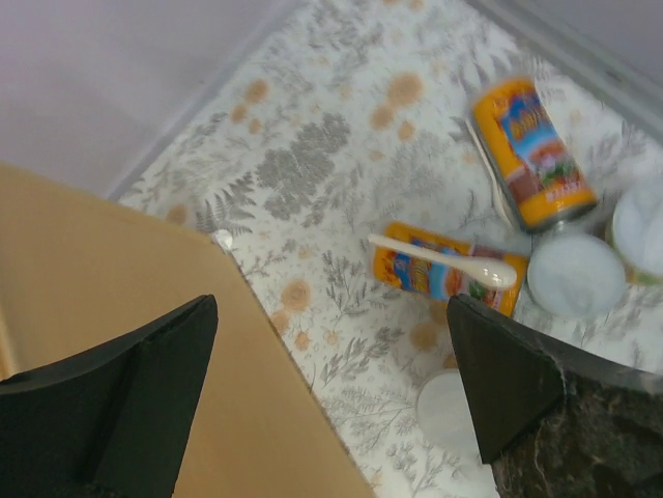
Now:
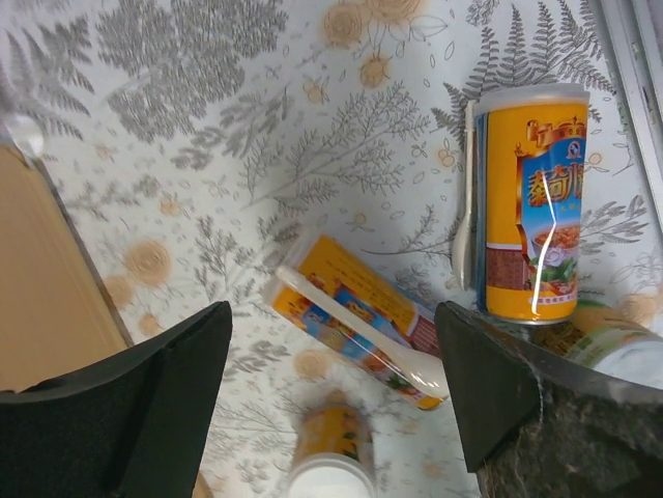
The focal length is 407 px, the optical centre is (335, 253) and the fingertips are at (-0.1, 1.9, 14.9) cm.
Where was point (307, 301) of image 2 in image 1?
[392, 251]
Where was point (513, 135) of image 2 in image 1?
[488, 112]
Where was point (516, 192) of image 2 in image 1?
[505, 139]
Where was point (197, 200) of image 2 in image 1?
[320, 243]
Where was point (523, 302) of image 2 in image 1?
[544, 199]
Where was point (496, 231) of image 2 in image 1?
[505, 168]
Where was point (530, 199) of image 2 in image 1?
[515, 137]
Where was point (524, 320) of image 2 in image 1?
[552, 211]
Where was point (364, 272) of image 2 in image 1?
[429, 232]
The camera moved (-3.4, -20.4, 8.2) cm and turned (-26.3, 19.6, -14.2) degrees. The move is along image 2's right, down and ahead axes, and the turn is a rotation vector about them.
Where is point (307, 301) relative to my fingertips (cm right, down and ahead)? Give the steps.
Match in image 1: (392, 251)
Lens distortion: small
With the camera's turn undone = (392, 251) rotated by (26.3, -19.6, 14.2) degrees = (273, 46)
Parallax in y = 46 - 301 = -255 px
Pixels from centre = 46 - 253 = -207 px
Depth = (focal length × move down - pixels from centre × move ahead) / parallax = (407 × (-20.4) - (-207) × 8.2) / (-255) = (-8302.8 - (-1697.4)) / (-255) = -6605.4 / (-255) = 25.9 cm
Right of the camera = (x - centre x) × depth / focal length = (307 - 335) × 25.9 / 407 = -1.8 cm
Down from the camera = (y - centre y) × depth / focal length = (301 - 253) × 25.9 / 407 = 3.1 cm
From the fingertips = (right, down, depth) - fingertips = (-1.8, 3.1, 25.9) - (-0.1, 1.9, 14.9) = (-1.7, 1.2, 11.0) cm
Between the fingers? no
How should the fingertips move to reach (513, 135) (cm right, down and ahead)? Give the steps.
Match in image 1: (488, 112)
Lens distortion: small
With the camera's turn undone = (488, 112) rotated by (26.3, -19.6, 14.2) degrees = (424, -89)
Parallax in y = -89 - 135 = -224 px
Pixels from centre = -89 - 253 = -342 px
Depth = (focal length × move down - pixels from centre × move ahead) / parallax = (407 × (-20.4) - (-342) × 8.2) / (-224) = (-8302.8 - (-2804.4)) / (-224) = -5498.4 / (-224) = 24.5 cm
Right of the camera ≈ 10.9 cm
Down from the camera ≈ -7.2 cm
From the fingertips = (right, down, depth) - fingertips = (10.9, -7.2, 24.5) - (-0.1, 1.9, 14.9) = (11.0, -9.1, 9.6) cm
Between the fingers? no
